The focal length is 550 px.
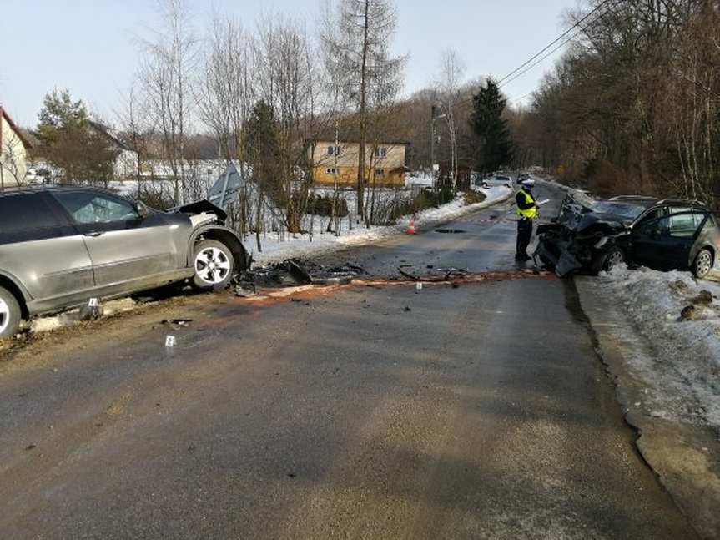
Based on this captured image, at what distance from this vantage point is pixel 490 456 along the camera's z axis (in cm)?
365

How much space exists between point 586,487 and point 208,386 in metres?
3.05

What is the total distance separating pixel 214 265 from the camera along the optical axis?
827 centimetres

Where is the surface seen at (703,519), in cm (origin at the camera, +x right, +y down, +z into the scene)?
(187, 136, 301)

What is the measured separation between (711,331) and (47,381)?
21.5ft

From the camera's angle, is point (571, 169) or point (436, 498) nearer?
point (436, 498)

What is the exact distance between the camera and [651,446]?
3850mm

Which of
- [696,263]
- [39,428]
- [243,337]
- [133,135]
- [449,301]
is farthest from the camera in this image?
[133,135]

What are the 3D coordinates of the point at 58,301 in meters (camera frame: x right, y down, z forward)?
(-3.40, 0.36, 6.23)

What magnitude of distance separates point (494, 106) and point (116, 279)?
7637cm

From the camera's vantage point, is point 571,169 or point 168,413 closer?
point 168,413

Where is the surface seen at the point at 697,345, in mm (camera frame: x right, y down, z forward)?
(3456, 770, 5660)

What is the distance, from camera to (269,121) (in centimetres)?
1661

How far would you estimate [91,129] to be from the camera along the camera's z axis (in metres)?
22.9

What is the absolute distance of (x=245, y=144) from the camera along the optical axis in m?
16.2

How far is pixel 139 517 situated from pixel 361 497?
1198 millimetres

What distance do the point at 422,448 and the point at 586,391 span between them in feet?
6.35

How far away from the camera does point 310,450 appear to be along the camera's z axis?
3.68 meters

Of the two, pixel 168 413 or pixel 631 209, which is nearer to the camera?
pixel 168 413

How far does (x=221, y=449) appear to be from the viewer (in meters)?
3.66

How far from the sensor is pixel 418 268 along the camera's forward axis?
12031 millimetres

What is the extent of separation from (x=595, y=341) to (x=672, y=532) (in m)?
3.82

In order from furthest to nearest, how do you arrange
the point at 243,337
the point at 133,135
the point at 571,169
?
the point at 571,169
the point at 133,135
the point at 243,337
